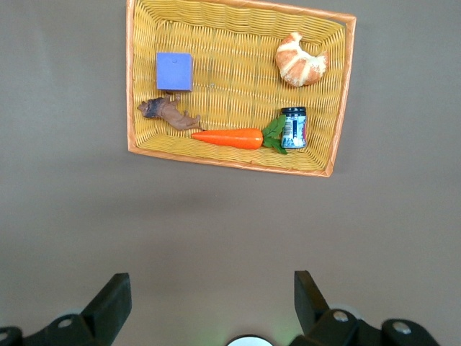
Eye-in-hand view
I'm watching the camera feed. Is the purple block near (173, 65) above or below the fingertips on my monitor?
Above
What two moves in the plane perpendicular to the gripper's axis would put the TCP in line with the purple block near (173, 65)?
Left: 0.089 m, up: 0.214 m
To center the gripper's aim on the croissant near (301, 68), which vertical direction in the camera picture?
Up
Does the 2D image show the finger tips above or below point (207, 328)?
Above
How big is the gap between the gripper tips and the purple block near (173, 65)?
Approx. 0.427 m
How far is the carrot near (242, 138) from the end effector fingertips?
Approx. 0.411 m
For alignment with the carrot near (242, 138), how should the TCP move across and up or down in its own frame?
Right: 0.035 m, up: 0.084 m
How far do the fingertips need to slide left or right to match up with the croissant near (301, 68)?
Right: 0.141 m
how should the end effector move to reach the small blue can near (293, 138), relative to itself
Right: 0.133 m, up: 0.084 m, forward: 0.385 m
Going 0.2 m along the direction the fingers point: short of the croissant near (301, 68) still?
Yes
